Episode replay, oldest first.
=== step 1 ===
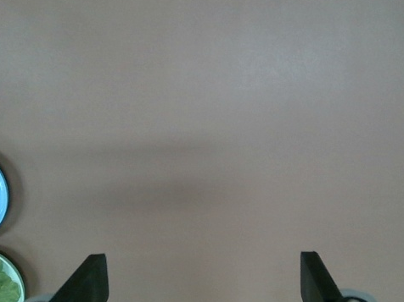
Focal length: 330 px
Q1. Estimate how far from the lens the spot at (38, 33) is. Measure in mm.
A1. 624

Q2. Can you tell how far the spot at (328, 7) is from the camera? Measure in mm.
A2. 574

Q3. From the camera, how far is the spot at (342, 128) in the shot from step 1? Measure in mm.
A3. 611

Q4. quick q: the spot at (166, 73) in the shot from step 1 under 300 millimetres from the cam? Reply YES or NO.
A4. NO

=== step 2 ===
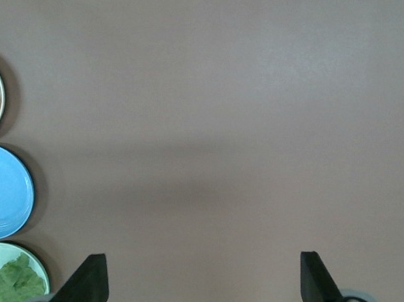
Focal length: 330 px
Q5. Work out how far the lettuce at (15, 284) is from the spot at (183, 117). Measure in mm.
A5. 482

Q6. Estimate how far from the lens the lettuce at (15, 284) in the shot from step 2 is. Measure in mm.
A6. 699

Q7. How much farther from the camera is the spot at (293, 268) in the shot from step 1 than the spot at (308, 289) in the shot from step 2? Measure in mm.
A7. 527

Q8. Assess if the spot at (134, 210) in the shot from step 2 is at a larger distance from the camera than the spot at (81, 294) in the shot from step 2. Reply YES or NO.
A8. YES

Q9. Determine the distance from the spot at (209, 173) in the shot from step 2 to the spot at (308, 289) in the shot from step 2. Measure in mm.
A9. 513

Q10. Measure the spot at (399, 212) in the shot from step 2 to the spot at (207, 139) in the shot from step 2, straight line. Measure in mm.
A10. 398

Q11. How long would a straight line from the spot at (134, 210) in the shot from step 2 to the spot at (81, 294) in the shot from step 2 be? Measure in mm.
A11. 563

